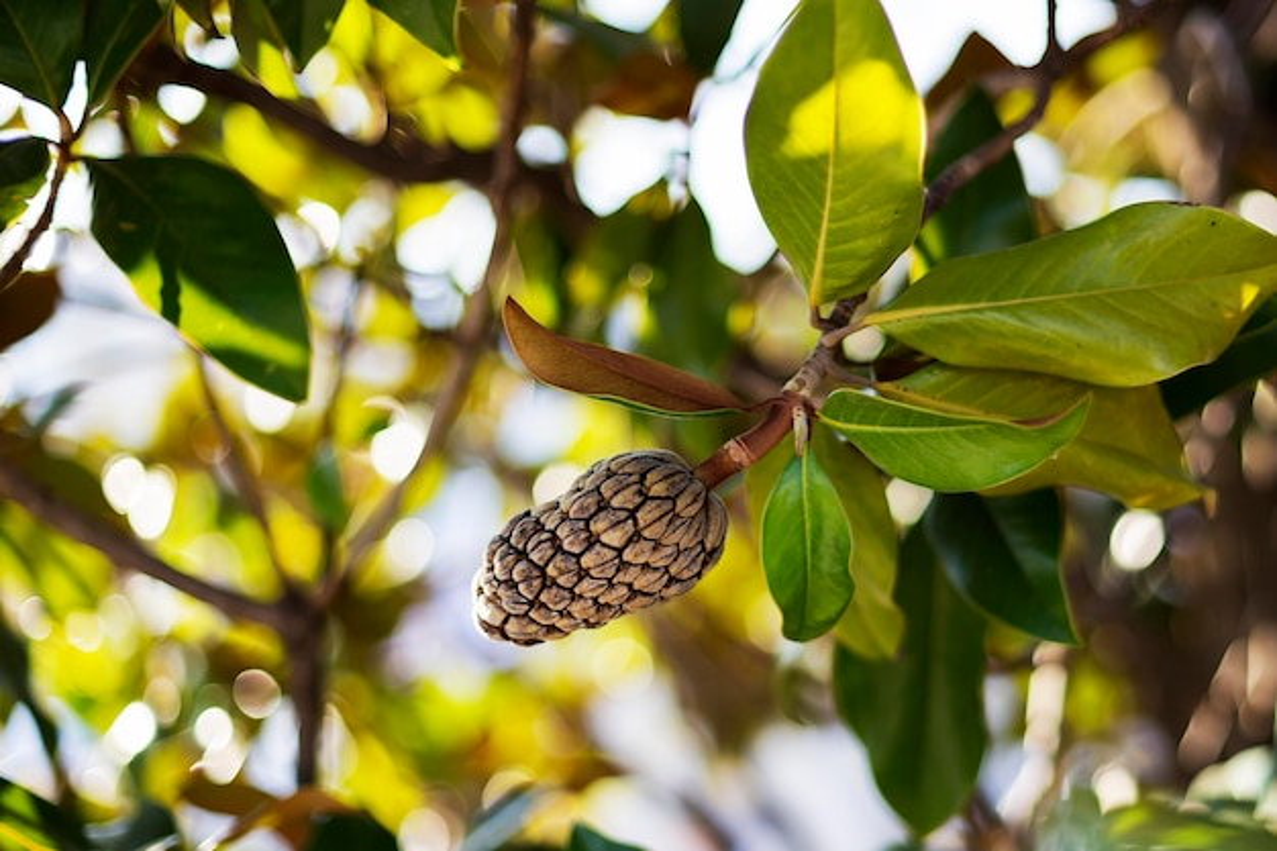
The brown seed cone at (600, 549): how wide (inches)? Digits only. 1.9
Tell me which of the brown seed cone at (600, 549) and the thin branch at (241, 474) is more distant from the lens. thin branch
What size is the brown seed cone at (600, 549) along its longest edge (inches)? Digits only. 3.6
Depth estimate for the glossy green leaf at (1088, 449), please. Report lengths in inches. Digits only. 27.9
